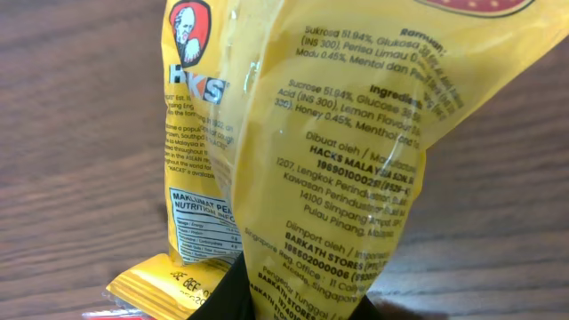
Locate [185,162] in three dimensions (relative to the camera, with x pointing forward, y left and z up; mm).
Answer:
(82, 29, -1)

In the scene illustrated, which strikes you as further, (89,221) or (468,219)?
(89,221)

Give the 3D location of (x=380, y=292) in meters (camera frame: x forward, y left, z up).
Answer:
(0.119, -0.039, -0.054)

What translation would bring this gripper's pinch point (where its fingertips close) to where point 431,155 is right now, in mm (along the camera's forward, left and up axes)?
(15, -57, 36)

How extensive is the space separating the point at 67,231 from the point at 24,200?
2.6cm

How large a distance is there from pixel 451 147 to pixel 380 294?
6.6 cm

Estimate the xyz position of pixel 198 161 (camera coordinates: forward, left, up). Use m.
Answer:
(0.081, 0.025, 0.000)

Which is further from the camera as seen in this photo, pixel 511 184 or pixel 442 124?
pixel 511 184

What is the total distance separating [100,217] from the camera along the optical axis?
13.2 centimetres

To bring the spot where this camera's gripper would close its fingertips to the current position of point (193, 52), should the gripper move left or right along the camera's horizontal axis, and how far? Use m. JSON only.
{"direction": "left", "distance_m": 0.024}

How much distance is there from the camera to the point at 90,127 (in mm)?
128

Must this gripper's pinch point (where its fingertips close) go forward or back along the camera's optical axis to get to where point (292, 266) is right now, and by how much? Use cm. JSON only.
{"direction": "back", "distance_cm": 3.7}

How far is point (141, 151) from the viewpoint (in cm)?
12.6

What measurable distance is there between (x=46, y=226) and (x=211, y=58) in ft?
0.423

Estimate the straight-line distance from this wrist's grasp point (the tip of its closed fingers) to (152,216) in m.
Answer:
0.069

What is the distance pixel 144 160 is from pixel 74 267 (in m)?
0.066

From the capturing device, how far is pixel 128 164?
0.419ft

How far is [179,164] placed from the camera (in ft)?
0.273

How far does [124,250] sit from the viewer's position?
0.435 feet

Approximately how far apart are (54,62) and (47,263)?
0.095 m

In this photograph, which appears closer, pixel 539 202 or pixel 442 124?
pixel 442 124

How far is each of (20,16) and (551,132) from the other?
0.223 meters

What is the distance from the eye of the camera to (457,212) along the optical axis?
0.365 feet

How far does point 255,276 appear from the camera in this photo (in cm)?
6.4

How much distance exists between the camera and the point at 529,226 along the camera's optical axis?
0.108 m

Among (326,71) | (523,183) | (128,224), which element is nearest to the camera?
(326,71)

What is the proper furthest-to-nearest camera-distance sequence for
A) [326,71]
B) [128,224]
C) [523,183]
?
[128,224] > [523,183] > [326,71]
